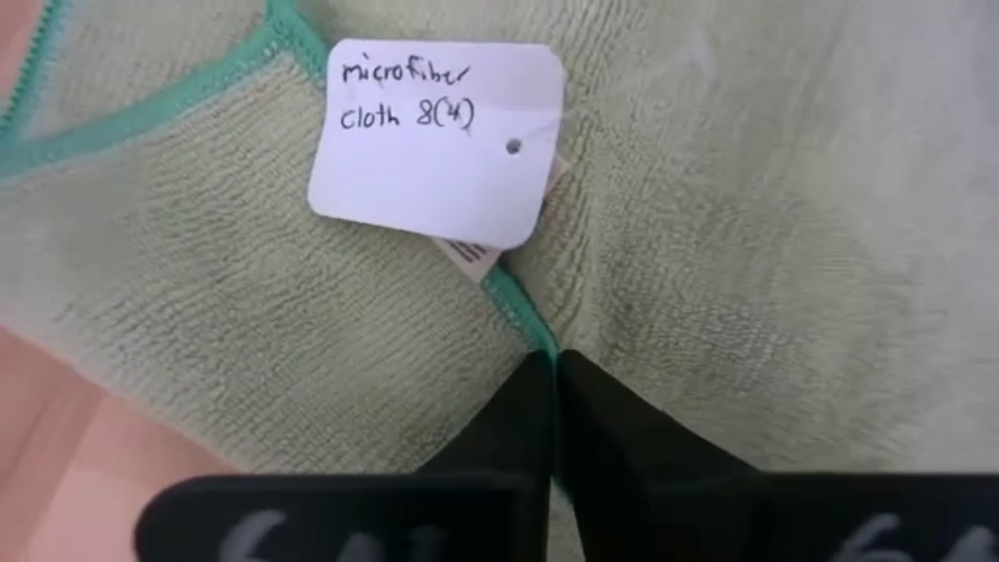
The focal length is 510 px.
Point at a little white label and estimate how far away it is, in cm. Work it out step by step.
Position in the image: (434, 155)
Opposite edges: (327, 117), (554, 152)
Size in the image = √((554 - 327)² + (152 - 117)²) = 230 px
Actual size ≈ 4.8 cm
Depth = focal length · actual size / size in the image = 510 · 4.8 / 230 = 10.6 cm
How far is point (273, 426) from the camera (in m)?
0.102
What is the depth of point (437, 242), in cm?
10.9
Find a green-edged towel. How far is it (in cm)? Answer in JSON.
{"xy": [164, 255], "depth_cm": 10.1}
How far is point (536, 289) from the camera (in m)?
0.111
